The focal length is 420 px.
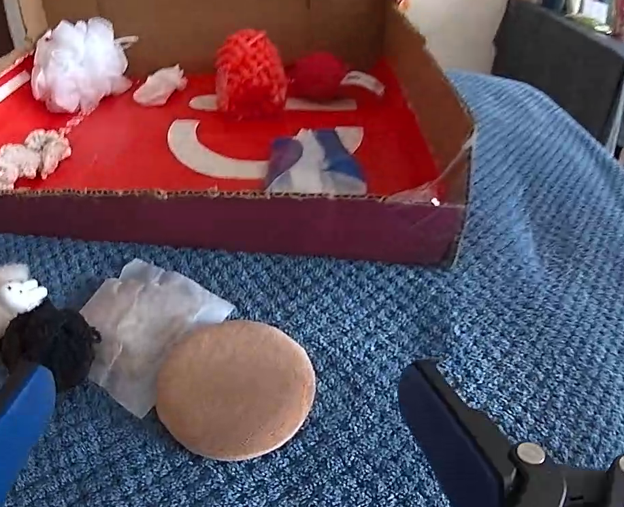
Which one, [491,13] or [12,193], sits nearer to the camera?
[12,193]

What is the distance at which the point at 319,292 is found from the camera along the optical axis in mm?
177

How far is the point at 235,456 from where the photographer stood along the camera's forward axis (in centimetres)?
11.8

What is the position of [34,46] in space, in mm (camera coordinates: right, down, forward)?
(-272, -215, 317)

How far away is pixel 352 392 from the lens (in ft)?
0.470

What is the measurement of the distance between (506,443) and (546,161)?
0.260m

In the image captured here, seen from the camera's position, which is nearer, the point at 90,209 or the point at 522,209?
the point at 90,209

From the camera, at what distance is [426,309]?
6.76 inches

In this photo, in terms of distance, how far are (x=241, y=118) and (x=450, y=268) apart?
7.34 inches

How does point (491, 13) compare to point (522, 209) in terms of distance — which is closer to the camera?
point (522, 209)

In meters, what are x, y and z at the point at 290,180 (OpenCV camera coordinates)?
(-0.010, -0.035, 0.200)

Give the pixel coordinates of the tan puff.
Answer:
(235,399)

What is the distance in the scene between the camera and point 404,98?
27.0 cm

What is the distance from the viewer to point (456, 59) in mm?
1259

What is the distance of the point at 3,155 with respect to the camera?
7.86 inches

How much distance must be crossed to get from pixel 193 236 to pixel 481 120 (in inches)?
10.15

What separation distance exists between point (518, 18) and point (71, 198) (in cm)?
134.7

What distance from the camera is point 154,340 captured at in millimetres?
149
